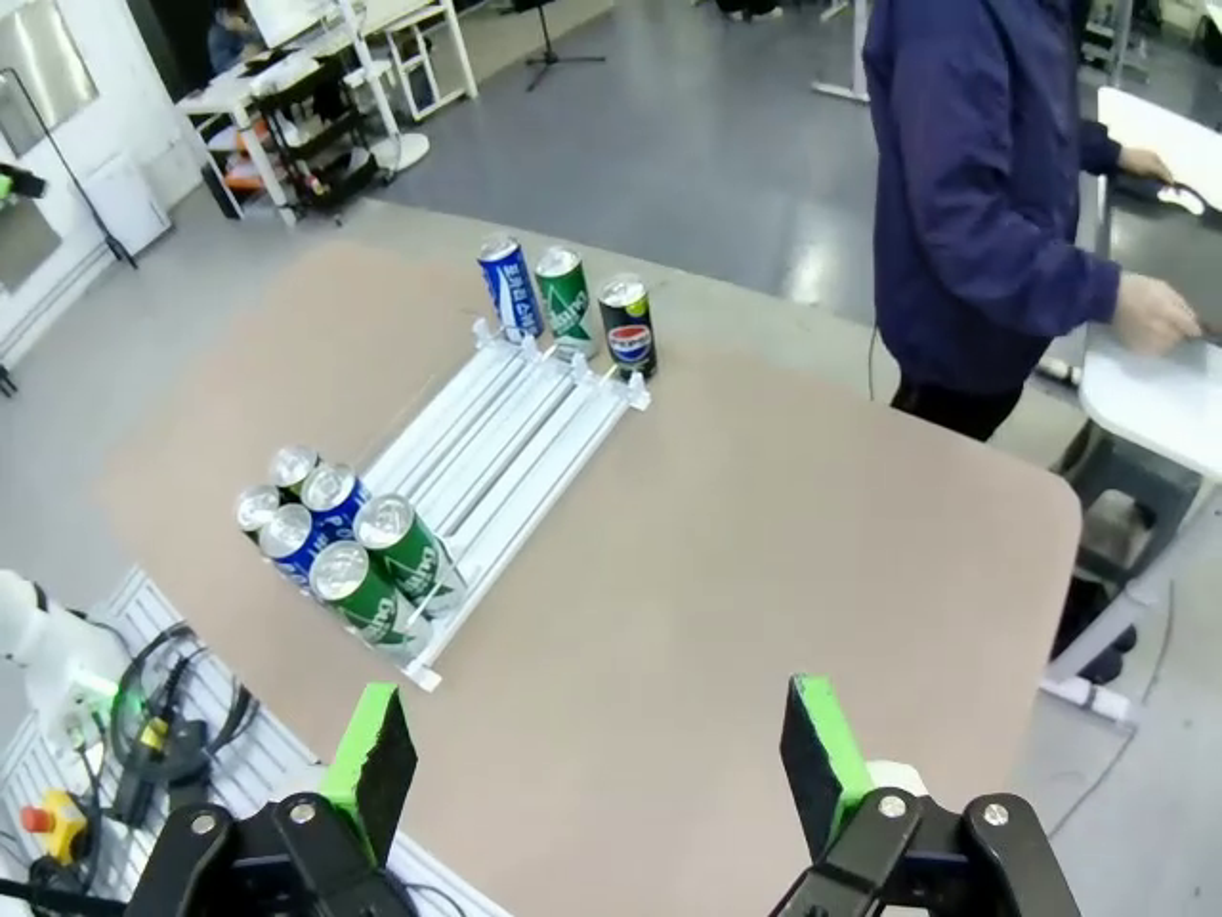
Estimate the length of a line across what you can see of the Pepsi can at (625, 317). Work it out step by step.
Real size ≈ 10.3 cm
Endpoints: (620, 276), (633, 371)
Size in the image = sqrt((633 - 620)^2 + (371 - 276)^2) = 96 px
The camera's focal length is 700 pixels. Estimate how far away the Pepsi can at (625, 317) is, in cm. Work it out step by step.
Depth = focal length * real size / size in the image = 700 * 10.3 / 96 = 75.1 cm
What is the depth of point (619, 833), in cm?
49.5
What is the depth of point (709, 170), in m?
2.593
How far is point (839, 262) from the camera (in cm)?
215.9
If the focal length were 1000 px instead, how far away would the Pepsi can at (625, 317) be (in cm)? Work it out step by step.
Depth = focal length * real size / size in the image = 1000 * 10.3 / 96 = 107.3 cm
